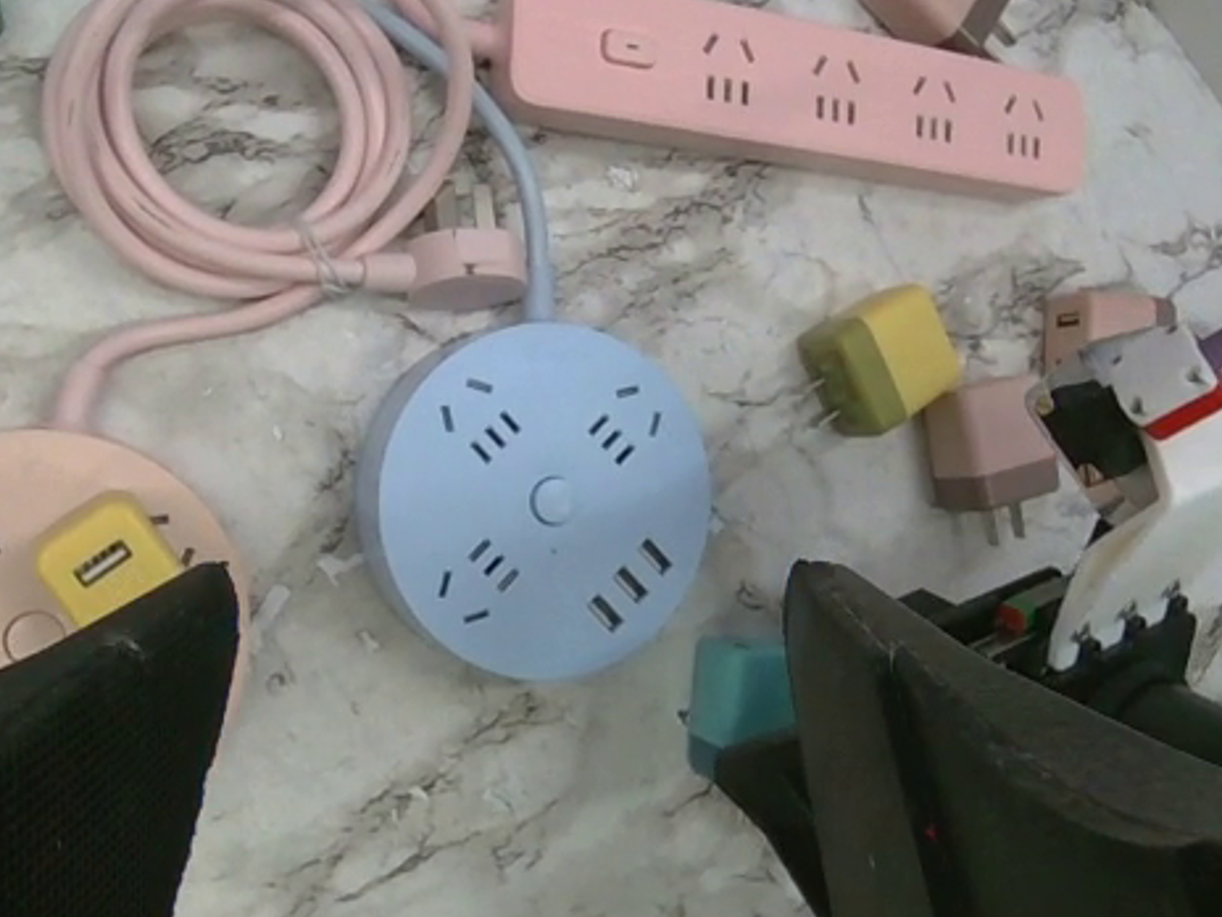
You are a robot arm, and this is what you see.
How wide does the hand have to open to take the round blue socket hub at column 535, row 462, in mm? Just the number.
111

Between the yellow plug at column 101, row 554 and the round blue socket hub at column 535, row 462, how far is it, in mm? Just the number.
131

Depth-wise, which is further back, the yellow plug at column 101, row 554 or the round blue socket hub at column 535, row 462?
round blue socket hub

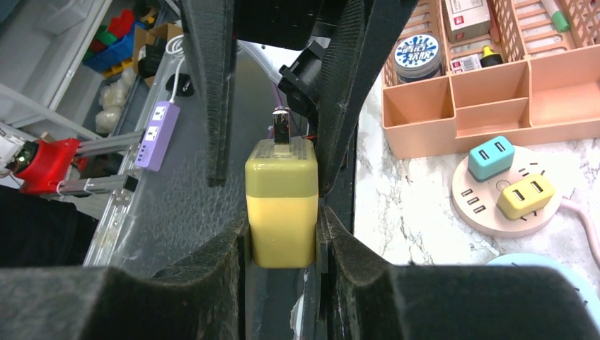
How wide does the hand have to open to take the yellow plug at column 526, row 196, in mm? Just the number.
33

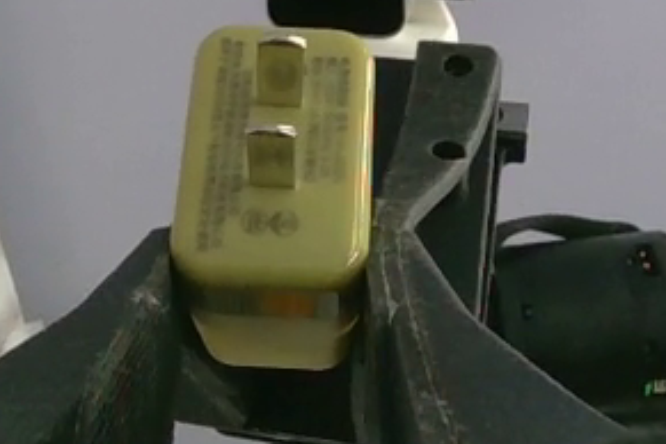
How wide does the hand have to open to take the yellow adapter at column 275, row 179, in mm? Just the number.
26

